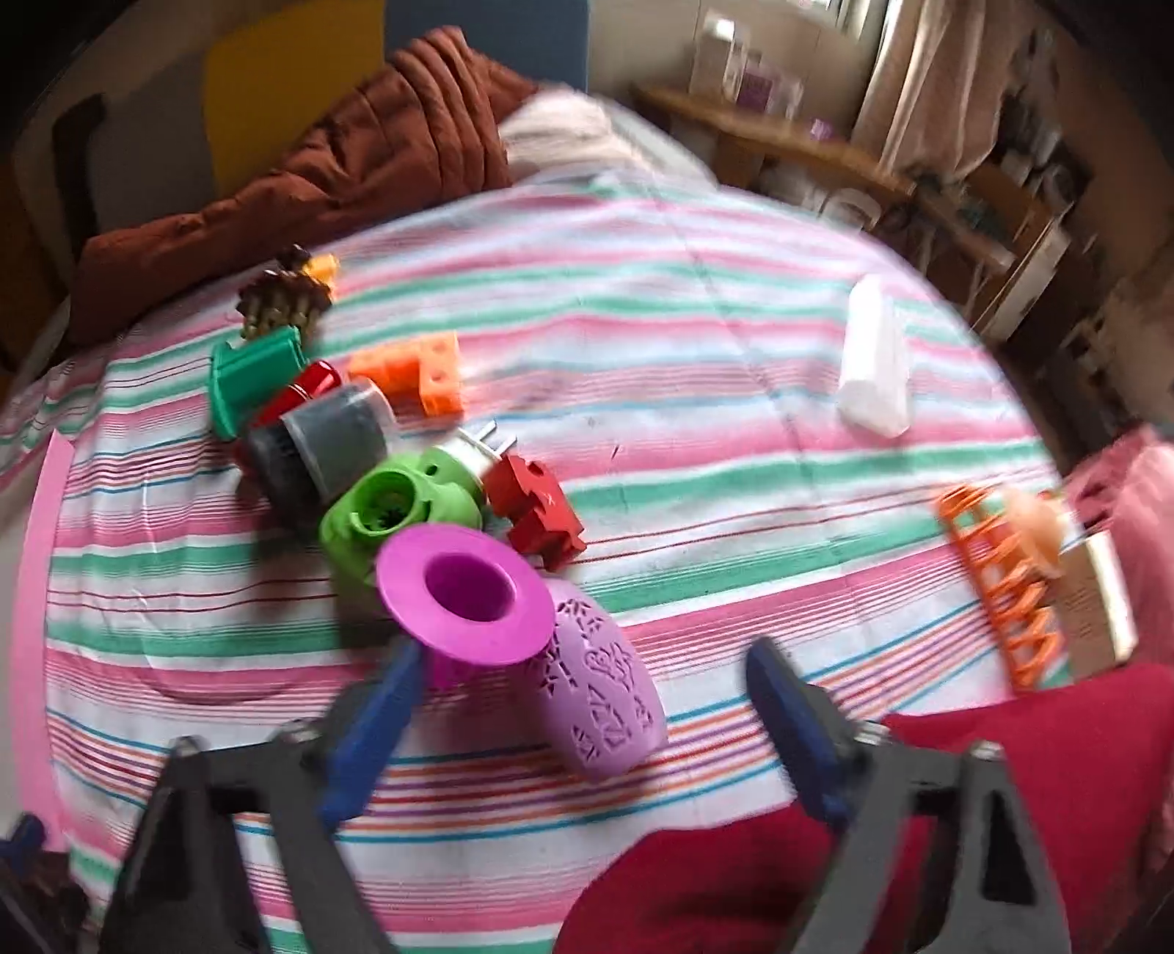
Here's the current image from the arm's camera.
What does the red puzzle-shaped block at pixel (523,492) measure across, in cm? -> I'd estimate 2.3 cm.
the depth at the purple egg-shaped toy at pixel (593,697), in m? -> About 0.129 m from the camera.
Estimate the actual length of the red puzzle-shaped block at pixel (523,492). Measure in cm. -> It's 4.7 cm long.
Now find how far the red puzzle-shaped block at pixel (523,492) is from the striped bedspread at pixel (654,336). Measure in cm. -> It comes to 15.1 cm.
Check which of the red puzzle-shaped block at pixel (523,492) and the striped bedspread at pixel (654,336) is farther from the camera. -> The striped bedspread is deeper.
